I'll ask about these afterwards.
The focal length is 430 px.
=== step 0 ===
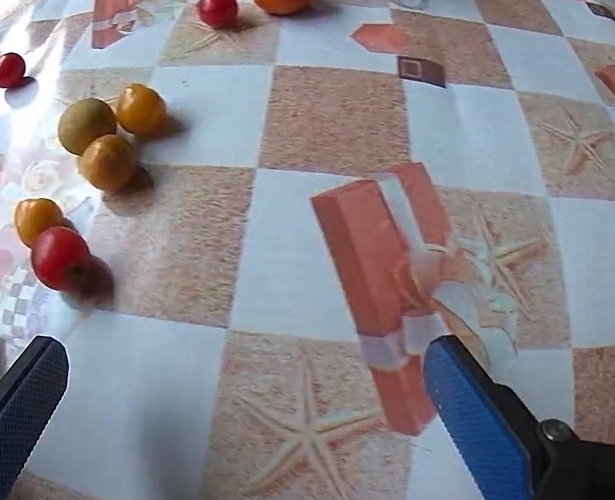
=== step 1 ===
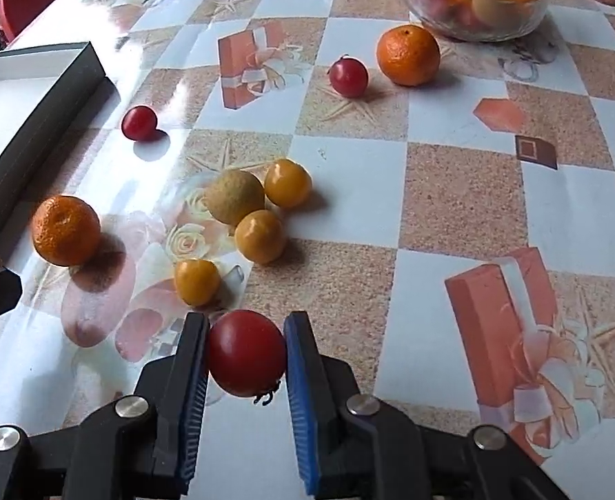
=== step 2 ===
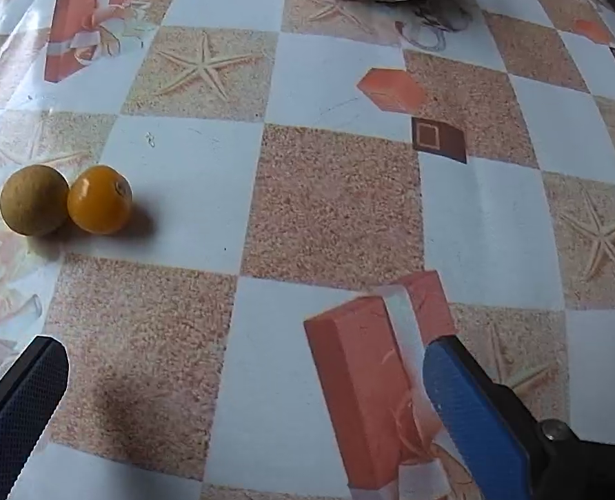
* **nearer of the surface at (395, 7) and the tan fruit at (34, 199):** tan fruit at (34, 199)
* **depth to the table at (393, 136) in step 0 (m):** 0.176
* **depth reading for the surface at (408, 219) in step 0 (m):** 0.157
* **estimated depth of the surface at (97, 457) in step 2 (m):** 0.105
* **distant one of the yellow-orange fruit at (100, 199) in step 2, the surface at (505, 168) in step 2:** surface at (505, 168) in step 2
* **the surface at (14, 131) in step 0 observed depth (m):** 0.176
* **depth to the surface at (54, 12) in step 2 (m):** 0.189
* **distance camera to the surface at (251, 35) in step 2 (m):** 0.189
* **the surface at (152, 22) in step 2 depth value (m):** 0.189
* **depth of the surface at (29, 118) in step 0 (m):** 0.180
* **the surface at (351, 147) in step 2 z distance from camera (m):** 0.163
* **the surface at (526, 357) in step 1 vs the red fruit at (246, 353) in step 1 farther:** surface at (526, 357) in step 1
